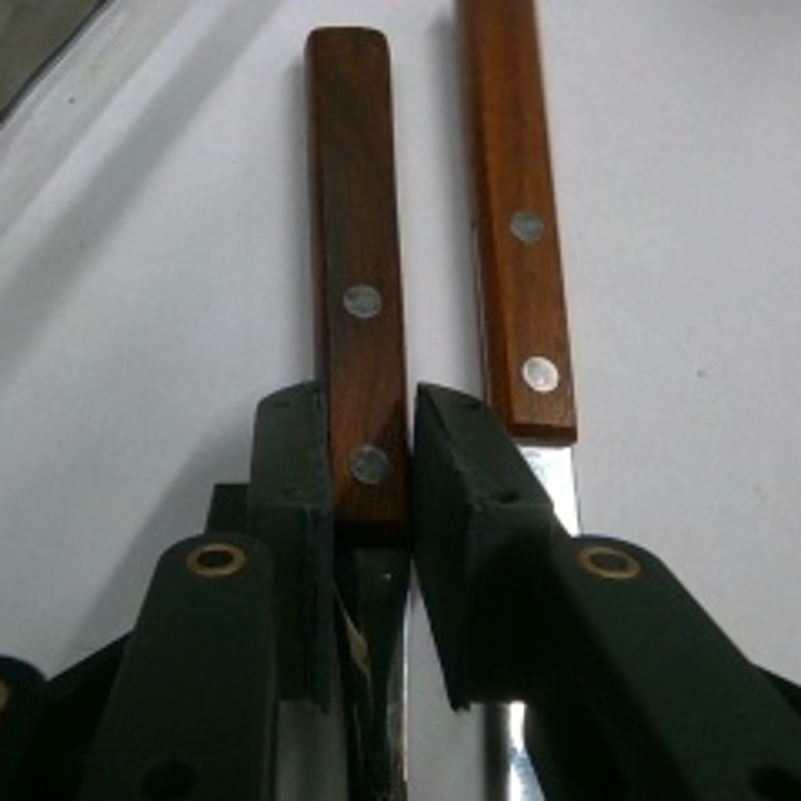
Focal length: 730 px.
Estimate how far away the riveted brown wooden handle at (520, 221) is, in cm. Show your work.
Actual size: about 1.4 cm
Edge pixels: (475, 225), (555, 218)
Size in the image = sqrt((555 - 475)^2 + (225 - 218)^2) = 80 px
Depth = focal length * actual size / size in the image = 730 * 1.4 / 80 = 12.8 cm
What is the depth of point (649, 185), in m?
0.141
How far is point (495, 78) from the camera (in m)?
0.135
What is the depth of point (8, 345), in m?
0.117
